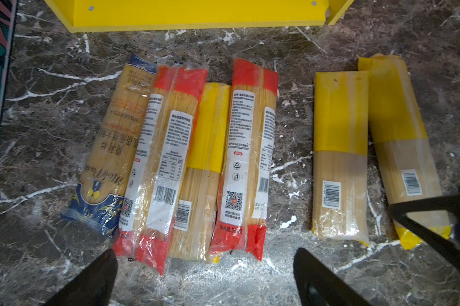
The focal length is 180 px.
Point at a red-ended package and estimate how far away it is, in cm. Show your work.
Position in the image: (245, 175)
Edge pixels: (236, 249), (260, 67)
Apparent size = sqrt((260 - 236)**2 + (249 - 67)**2) = 184 px
Physical size ~ 26.4 cm
Depth = focal length * physical size / apparent size = 180 * 26.4 / 184 = 25.8 cm
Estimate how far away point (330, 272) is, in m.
0.07
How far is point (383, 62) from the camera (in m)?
0.32
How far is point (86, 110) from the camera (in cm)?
31.1
